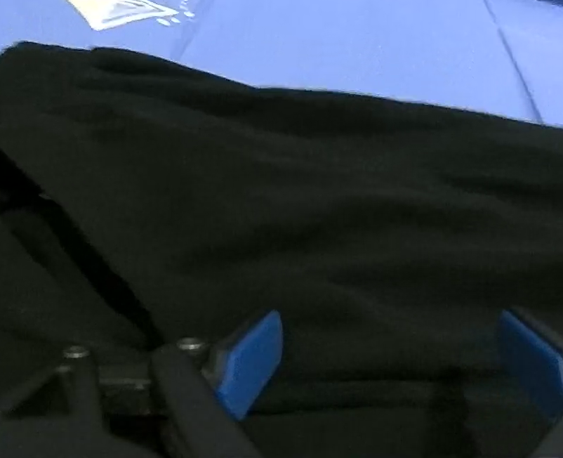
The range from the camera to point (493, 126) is 275 mm.
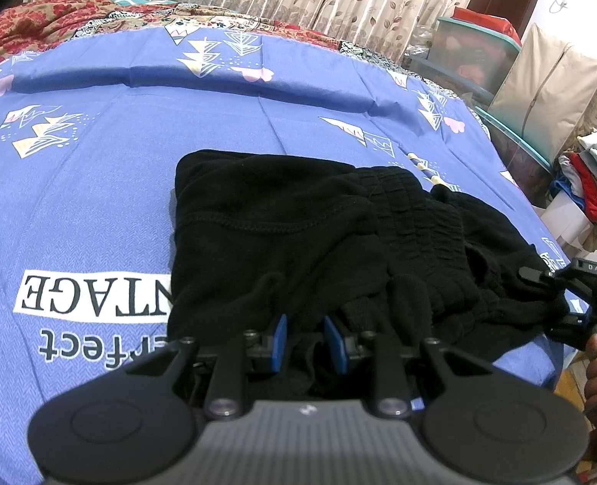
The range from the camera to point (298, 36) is 700 mm.
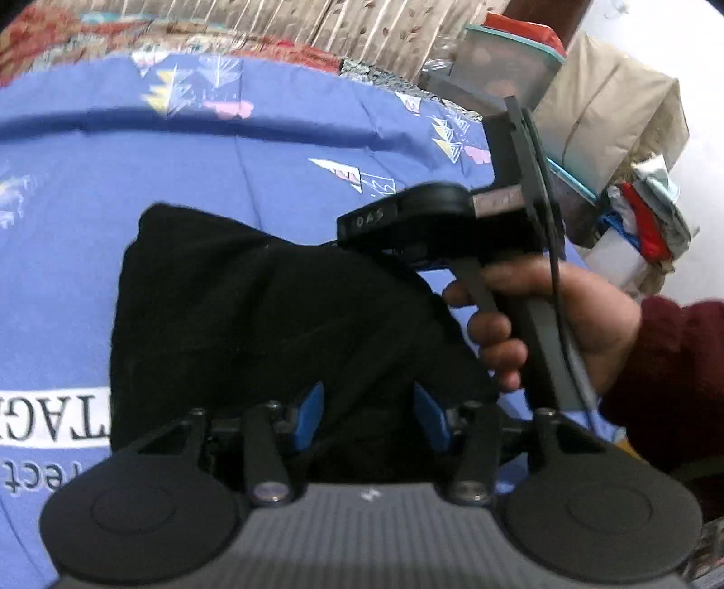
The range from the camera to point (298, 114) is 482 mm.
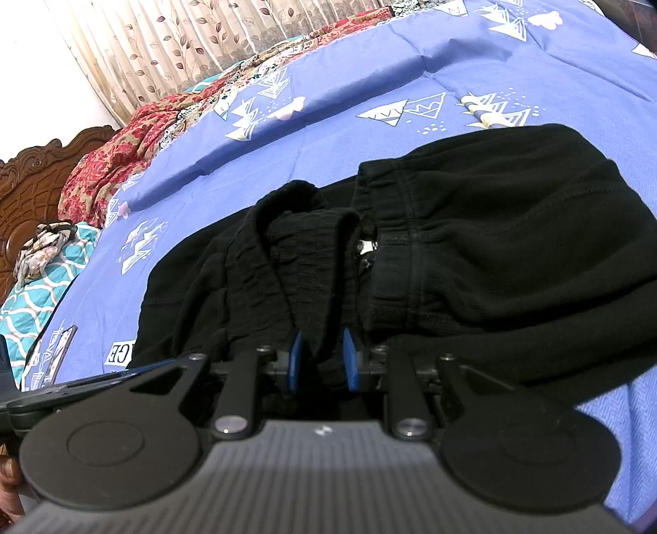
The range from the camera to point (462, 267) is 138 mm.
